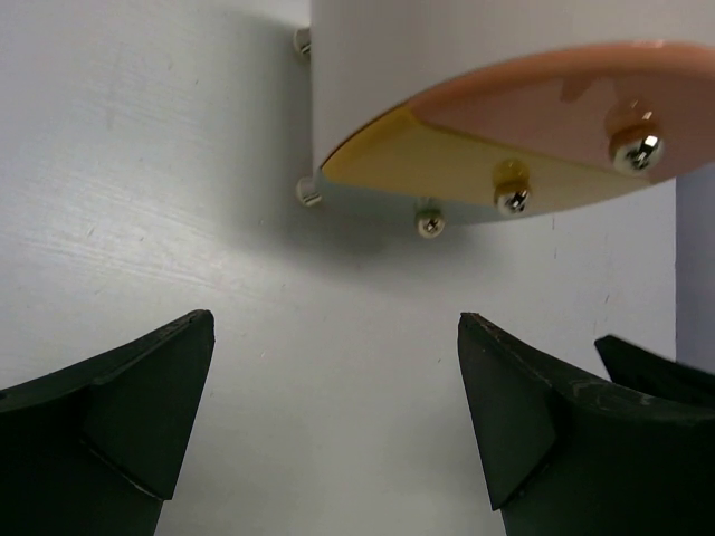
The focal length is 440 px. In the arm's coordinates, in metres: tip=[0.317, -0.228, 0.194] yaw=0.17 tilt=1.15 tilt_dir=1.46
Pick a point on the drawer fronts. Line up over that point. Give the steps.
Drawer fronts: at (525, 134)
Going straight down, the gripper lands at: (203, 336)
Error right in the picture ≈ 0.087 m
Error up in the picture ≈ 0.087 m
Picture right, in the arm's axes = (cos(yaw), sin(yaw)) = (cos(0.17), sin(0.17)) = (0.986, 0.169)
Picture up, in the arm's axes = (-sin(yaw), cos(yaw)) = (-0.169, 0.986)
Move = error right × picture right + error up × picture up = 0.087 × (0.986, 0.169) + 0.087 × (-0.169, 0.986) = (0.071, 0.100) m
Target = tip + move = (0.317, -0.228) + (0.071, 0.100) = (0.388, -0.128) m
Length of the move = √(0.071² + 0.100²) = 0.123 m
Already lined up (within 0.02 m)? 0.123 ≥ 0.02, so no
